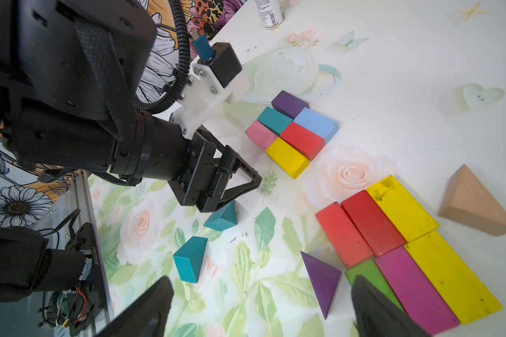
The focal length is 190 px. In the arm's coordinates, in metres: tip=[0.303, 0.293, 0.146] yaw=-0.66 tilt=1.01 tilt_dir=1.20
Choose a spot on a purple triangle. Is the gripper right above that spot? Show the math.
Purple triangle: pixel (322, 277)
Where the gripper would land: (313, 283)
Offset right in the picture: about 0.015 m
Offset up in the picture: about 0.005 m
Picture right, in the arm's axes = (cos(yaw), sin(yaw)) = (cos(-0.66), sin(-0.66)) = (0.790, -0.613)
Picture up, in the arm's axes = (-sin(yaw), cos(yaw)) = (0.613, 0.790)
Move = offset right * picture right + offset up * picture up = 0.015 * (0.790, -0.613) + 0.005 * (0.613, 0.790) = (0.015, -0.005) m
New position = tip + move = (0.303, 0.293) + (0.015, -0.005) = (0.318, 0.288) m
Distance to move = sqrt(0.015^2 + (-0.005)^2) = 0.016 m
Lined up (within 0.02 m)? 0.016 < 0.02, so yes
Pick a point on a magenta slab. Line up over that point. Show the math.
Magenta slab: pixel (413, 289)
Where the gripper would land: (313, 283)
Offset right in the picture: about 0.087 m
Offset up in the picture: about -0.003 m
Picture right, in the arm's axes = (cos(yaw), sin(yaw)) = (cos(-0.66), sin(-0.66)) = (0.790, -0.613)
Picture up, in the arm's axes = (-sin(yaw), cos(yaw)) = (0.613, 0.790)
Move = offset right * picture right + offset up * picture up = 0.087 * (0.790, -0.613) + (-0.003) * (0.613, 0.790) = (0.067, -0.056) m
New position = tip + move = (0.303, 0.293) + (0.067, -0.056) = (0.370, 0.237) m
Distance to move = sqrt(0.067^2 + (-0.056)^2) = 0.087 m
Already lined up (within 0.02 m)? 0.087 >= 0.02, so no
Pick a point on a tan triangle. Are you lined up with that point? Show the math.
Tan triangle: pixel (475, 204)
Where the gripper would land: (313, 283)
Offset right in the picture: about 0.145 m
Offset up in the picture: about 0.055 m
Picture right, in the arm's axes = (cos(yaw), sin(yaw)) = (cos(-0.66), sin(-0.66)) = (0.790, -0.613)
Picture up, in the arm's axes = (-sin(yaw), cos(yaw)) = (0.613, 0.790)
Move = offset right * picture right + offset up * picture up = 0.145 * (0.790, -0.613) + 0.055 * (0.613, 0.790) = (0.148, -0.045) m
New position = tip + move = (0.303, 0.293) + (0.148, -0.045) = (0.451, 0.248) m
Distance to move = sqrt(0.148^2 + (-0.045)^2) = 0.155 m
Lined up (within 0.02 m)? 0.155 >= 0.02, so no
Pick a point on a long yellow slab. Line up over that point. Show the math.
Long yellow slab: pixel (452, 274)
Where the gripper would land: (313, 283)
Offset right in the picture: about 0.117 m
Offset up in the picture: about 0.007 m
Picture right, in the arm's axes = (cos(yaw), sin(yaw)) = (cos(-0.66), sin(-0.66)) = (0.790, -0.613)
Picture up, in the arm's axes = (-sin(yaw), cos(yaw)) = (0.613, 0.790)
Move = offset right * picture right + offset up * picture up = 0.117 * (0.790, -0.613) + 0.007 * (0.613, 0.790) = (0.097, -0.066) m
New position = tip + move = (0.303, 0.293) + (0.097, -0.066) = (0.400, 0.227) m
Distance to move = sqrt(0.097^2 + (-0.066)^2) = 0.117 m
Already lined up (within 0.02 m)? 0.117 >= 0.02, so no
